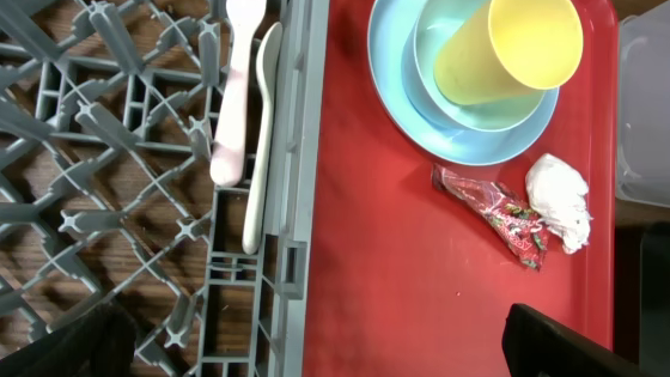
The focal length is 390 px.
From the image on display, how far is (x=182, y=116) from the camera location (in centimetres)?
27.3

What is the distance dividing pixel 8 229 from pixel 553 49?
1.254 ft

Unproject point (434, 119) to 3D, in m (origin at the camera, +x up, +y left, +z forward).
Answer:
(0.055, -0.079, 0.311)

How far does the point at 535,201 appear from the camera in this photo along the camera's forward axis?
339 millimetres

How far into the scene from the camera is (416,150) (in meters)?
0.329

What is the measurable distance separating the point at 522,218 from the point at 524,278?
0.055 meters

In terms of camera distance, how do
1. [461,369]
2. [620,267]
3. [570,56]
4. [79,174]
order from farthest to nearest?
1. [620,267]
2. [461,369]
3. [570,56]
4. [79,174]

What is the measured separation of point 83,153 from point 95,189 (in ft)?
0.084

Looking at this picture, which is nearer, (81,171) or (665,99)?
(81,171)

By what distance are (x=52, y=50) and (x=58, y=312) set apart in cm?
17.1

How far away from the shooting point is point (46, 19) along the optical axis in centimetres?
25.7

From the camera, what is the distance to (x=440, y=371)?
1.058 ft

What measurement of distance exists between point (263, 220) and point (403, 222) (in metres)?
0.121

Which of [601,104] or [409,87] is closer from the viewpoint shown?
[409,87]

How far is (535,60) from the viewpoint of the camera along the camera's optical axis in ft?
0.890

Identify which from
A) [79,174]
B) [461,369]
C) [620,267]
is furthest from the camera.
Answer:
[620,267]

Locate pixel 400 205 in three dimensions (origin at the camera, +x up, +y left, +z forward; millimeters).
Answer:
(-14, -53, 322)

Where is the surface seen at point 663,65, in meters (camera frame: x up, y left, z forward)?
(0.115, -0.305, 0.370)

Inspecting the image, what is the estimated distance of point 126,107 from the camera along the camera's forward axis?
25.4 cm

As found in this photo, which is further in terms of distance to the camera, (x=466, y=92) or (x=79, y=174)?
(x=466, y=92)

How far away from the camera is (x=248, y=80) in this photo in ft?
0.851

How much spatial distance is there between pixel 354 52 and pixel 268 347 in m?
0.233

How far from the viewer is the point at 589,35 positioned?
38.8cm
